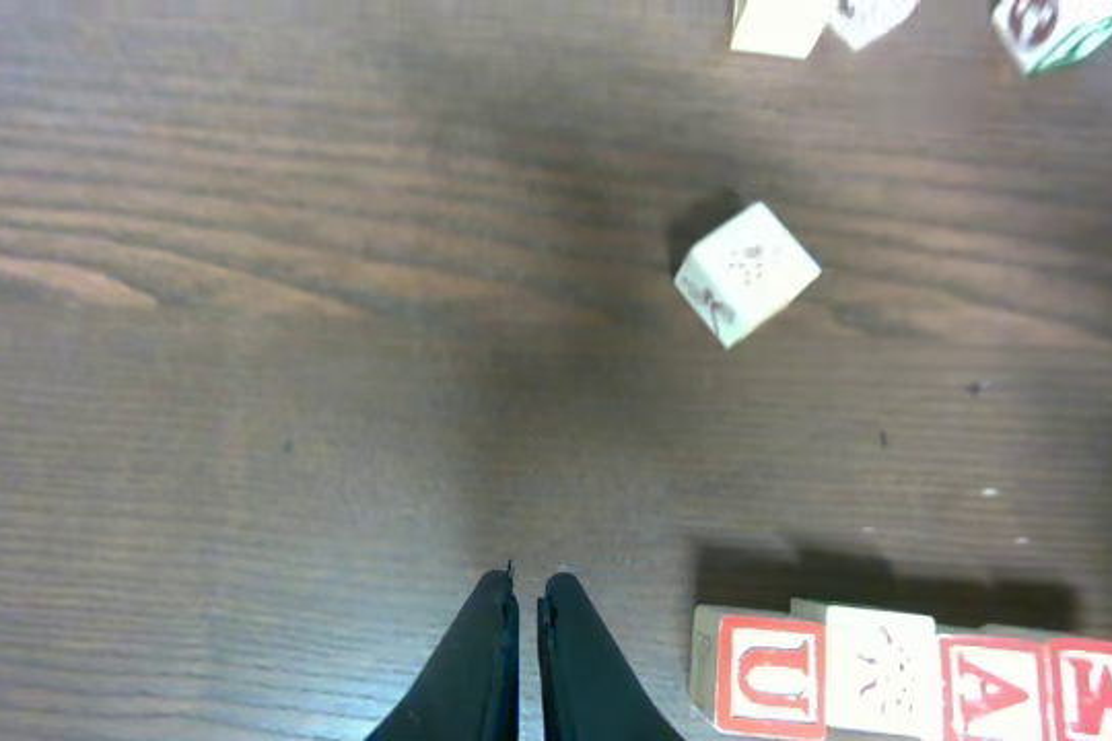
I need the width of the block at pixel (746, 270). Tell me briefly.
Probably around 3.8 cm.
